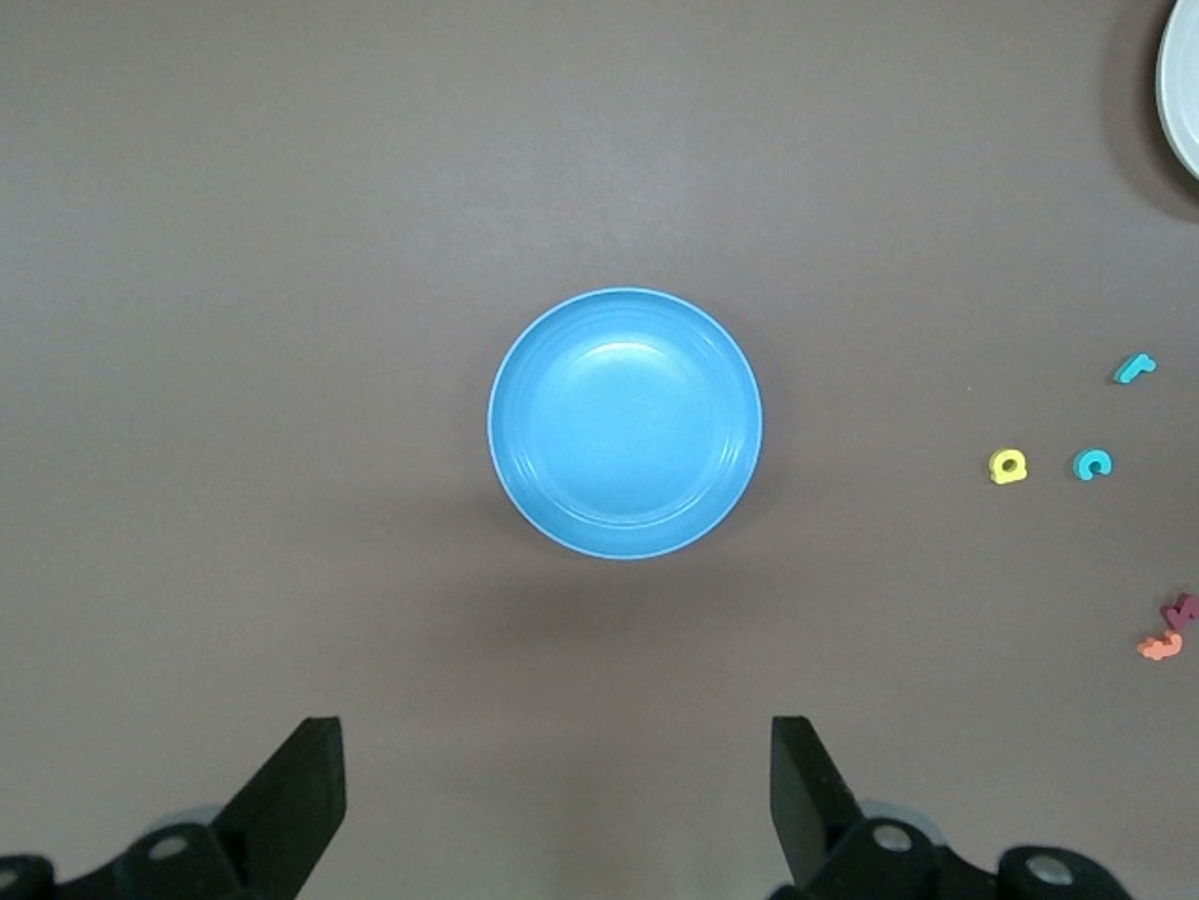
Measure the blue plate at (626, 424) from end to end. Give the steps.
True size ≈ 19.7 cm
Edge pixels: (488, 424), (763, 424)
Size in the image = 763 − 488 = 275 px
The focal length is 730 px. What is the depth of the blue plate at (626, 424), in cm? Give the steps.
Distance from the camera = focal length × true size / size in the image = 730 × 19.7 / 275 = 52.3 cm
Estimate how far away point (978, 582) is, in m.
0.569
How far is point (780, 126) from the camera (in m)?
0.509
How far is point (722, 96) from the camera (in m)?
0.506
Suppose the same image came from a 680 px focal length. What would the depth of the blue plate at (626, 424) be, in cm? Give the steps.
Distance from the camera = focal length × true size / size in the image = 680 × 19.7 / 275 = 48.7 cm
